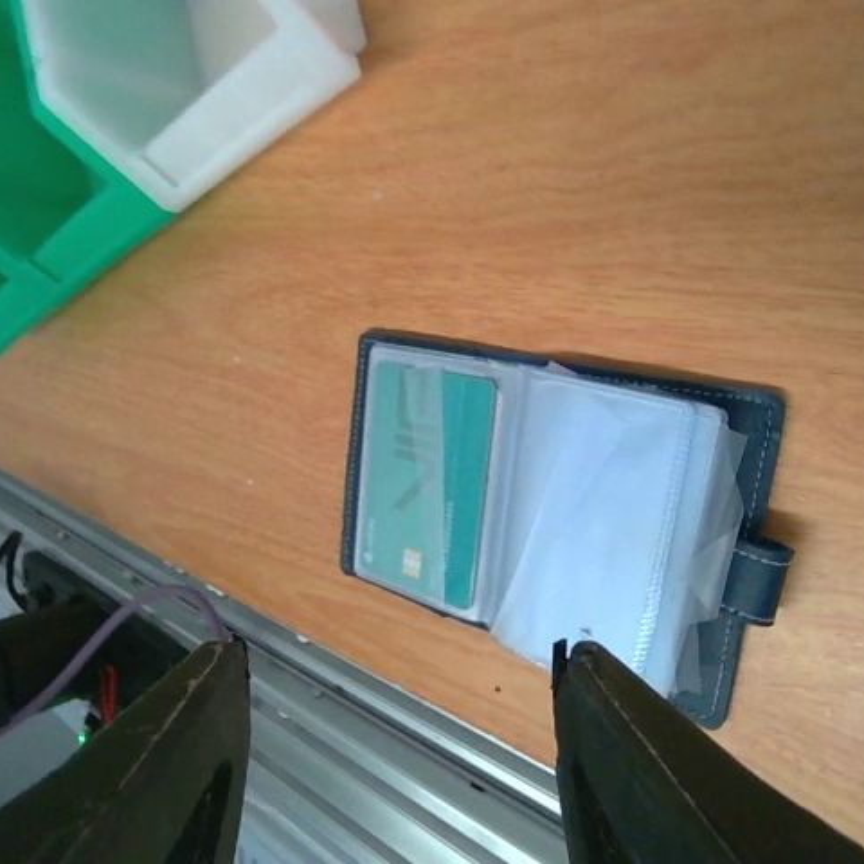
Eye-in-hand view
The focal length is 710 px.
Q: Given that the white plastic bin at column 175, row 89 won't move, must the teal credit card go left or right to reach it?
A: left
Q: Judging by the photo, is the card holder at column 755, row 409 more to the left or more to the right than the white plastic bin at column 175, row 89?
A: right
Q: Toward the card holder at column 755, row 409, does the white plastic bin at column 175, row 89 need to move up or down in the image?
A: down
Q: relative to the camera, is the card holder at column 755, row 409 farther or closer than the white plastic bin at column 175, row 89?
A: closer
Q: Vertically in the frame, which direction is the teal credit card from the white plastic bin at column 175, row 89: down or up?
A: down
